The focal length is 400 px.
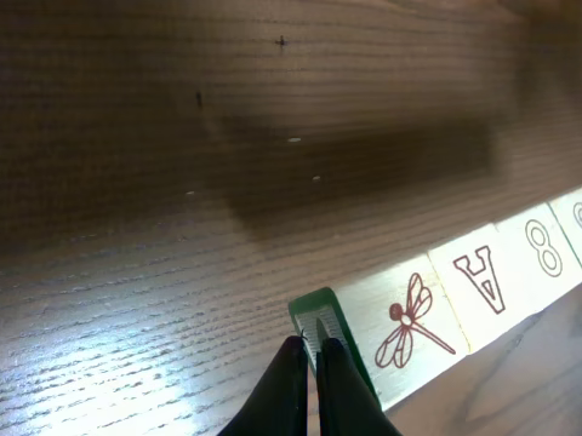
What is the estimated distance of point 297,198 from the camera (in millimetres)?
155

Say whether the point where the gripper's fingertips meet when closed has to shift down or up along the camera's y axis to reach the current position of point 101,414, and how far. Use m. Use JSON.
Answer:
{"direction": "down", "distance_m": 0.029}

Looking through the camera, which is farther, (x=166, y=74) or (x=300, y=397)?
(x=166, y=74)

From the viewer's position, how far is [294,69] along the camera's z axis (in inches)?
5.84

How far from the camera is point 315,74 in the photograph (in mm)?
153

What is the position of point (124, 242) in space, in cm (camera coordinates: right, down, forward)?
(-5.2, 0.8, 12.7)

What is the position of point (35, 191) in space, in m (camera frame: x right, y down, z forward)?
(-0.071, -0.007, 0.114)

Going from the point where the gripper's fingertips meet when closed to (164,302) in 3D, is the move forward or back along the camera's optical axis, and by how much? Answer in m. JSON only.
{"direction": "forward", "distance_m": 0.040}

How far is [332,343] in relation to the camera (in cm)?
8.7

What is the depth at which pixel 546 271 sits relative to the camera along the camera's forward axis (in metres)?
0.121

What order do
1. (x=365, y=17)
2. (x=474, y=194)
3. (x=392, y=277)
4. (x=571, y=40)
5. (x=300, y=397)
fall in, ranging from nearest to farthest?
(x=300, y=397), (x=392, y=277), (x=365, y=17), (x=474, y=194), (x=571, y=40)

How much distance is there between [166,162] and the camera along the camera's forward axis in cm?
13.0

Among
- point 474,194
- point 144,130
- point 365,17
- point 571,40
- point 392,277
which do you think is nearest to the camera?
point 392,277

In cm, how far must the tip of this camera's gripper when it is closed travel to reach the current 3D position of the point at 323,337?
0.6

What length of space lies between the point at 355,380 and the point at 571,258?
0.103m

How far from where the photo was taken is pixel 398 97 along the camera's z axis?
6.87 inches

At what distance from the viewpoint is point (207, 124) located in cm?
13.5

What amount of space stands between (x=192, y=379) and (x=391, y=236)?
10.4cm

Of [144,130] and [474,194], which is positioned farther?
[474,194]

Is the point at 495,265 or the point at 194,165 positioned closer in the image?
the point at 495,265

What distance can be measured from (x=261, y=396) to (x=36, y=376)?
90 millimetres

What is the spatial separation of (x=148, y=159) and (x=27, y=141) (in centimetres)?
3.2

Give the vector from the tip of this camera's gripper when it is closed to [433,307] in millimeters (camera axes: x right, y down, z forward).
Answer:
(33, -11, 6)

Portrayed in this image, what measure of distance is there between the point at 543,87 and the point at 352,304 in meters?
0.220

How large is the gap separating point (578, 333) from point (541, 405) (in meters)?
0.064

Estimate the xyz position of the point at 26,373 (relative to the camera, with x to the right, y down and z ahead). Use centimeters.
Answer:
(-7.7, 4.5, 11.8)

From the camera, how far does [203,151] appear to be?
13.5 cm
